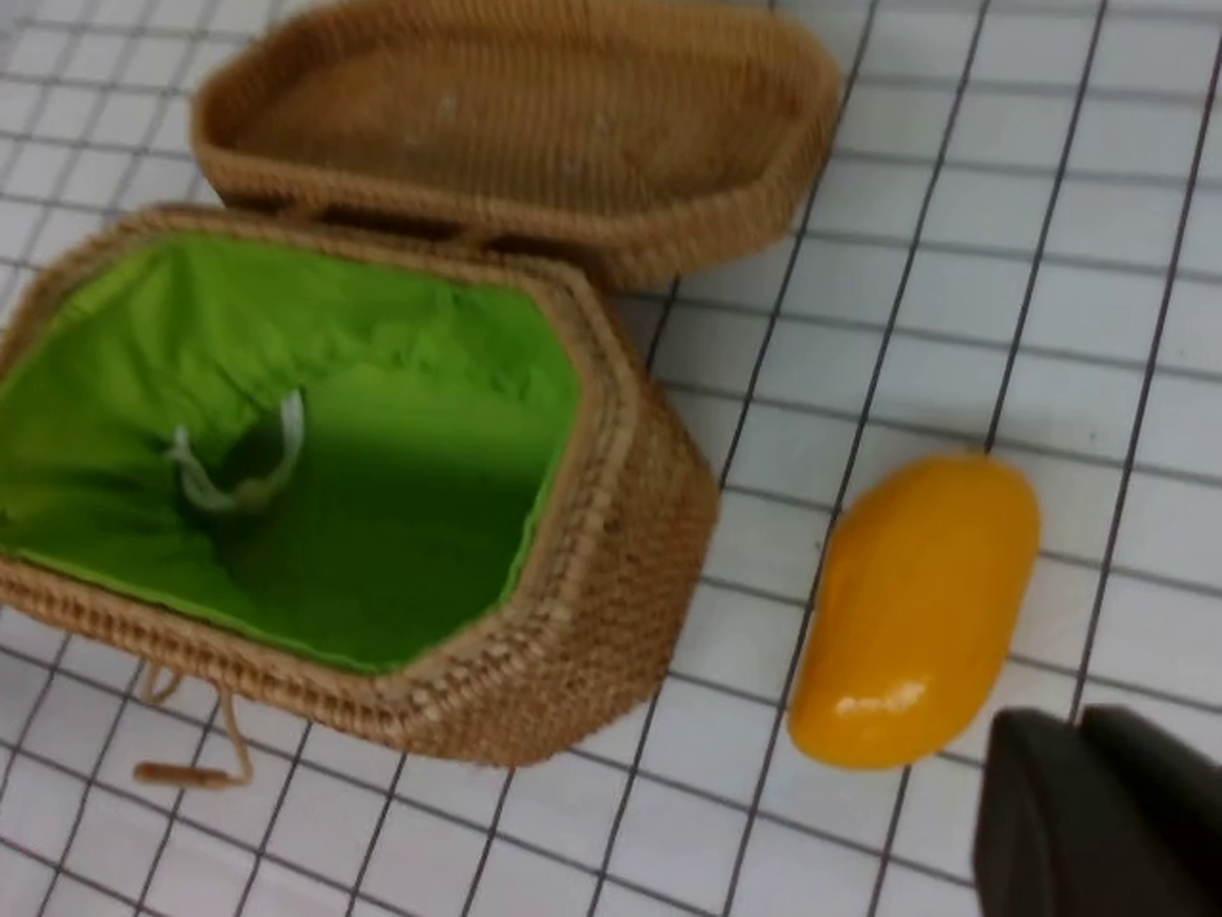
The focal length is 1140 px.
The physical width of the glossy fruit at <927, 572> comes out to 2.5 in.
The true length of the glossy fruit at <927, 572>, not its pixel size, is 4.4 in.
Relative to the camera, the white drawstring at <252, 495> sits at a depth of 20.2 in.
